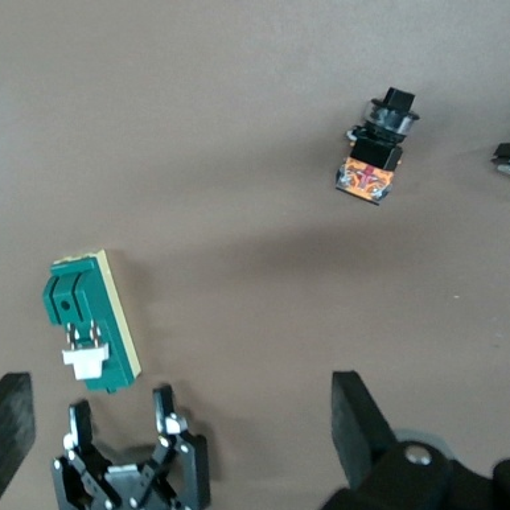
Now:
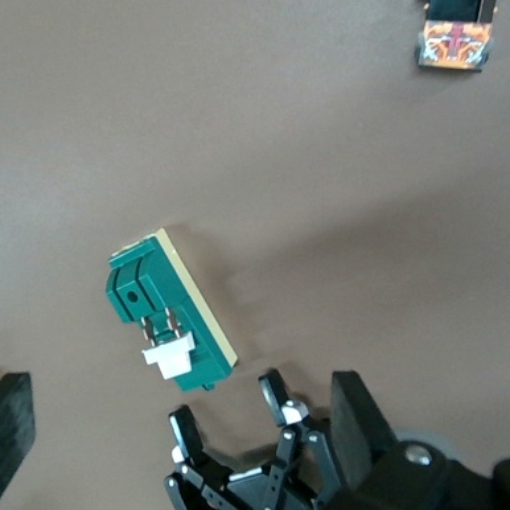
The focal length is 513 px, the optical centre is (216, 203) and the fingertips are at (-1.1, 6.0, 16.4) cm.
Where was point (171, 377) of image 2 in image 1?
[82, 378]
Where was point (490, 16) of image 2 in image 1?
[394, 166]
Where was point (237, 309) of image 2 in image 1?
[150, 331]
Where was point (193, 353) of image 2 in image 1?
[106, 362]
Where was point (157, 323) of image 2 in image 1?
[81, 330]
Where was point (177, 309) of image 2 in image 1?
[101, 322]
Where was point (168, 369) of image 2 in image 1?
[81, 371]
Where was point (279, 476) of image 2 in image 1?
[150, 475]
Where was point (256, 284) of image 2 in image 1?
[171, 314]
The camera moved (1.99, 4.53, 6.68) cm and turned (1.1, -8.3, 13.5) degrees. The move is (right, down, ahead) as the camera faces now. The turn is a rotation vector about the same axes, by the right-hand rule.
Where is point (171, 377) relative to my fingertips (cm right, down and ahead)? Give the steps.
Same point in image 1: (82, 378)
Lens distortion: small
Corrected for the turn = (82, 378) rotated by (-1.1, 8.3, -13.5) degrees = (202, 403)
Parallax in x = 202 − 171 = 31 px
Pixels from centre = 202 − 216 = -14 px
Depth = (focal length × move right − pixels from centre × move ahead) ÷ parallax = (513 × 1.99 − (-14) × 6.68) ÷ 31 = (1020.87 − (-93.52)) ÷ 31 = 1114.39 ÷ 31 = 35.9 cm
Right of the camera = (x − centre x) × depth ÷ focal length = (171 − 216) × 35.9 ÷ 513 = -3.1 cm
Down from the camera = (y − centre y) × depth ÷ focal length = (377 − 203) × 35.9 ÷ 513 = 12.2 cm
Offset = (right, down, depth) − fingertips = (-3.1, 12.2, 35.9) − (-1.1, 6.0, 16.4) = (-2.0, 6.2, 19.5) cm
Between the fingers? no
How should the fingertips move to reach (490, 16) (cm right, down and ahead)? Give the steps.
Same point in image 1: (394, 166)
Lens distortion: small
Corrected for the turn = (394, 166) rotated by (-1.1, 8.3, -13.5) degrees = (467, 122)
Parallax in y = 122 − 16 = 106 px
Pixels from centre = 122 − 203 = -81 px
Depth = (focal length × move down − pixels from centre × move ahead) ÷ parallax = (513 × 4.53 − (-81) × 6.68) ÷ 106 = (2323.89 − (-541.08)) ÷ 106 = 2864.97 ÷ 106 = 27.0 cm
Right of the camera ≈ 14.6 cm
Down from the camera ≈ -9.9 cm
Offset = (right, down, depth) − fingertips = (14.6, -9.9, 27.0) − (-1.1, 6.0, 16.4) = (15.7, -15.9, 10.6) cm
Between the fingers? no
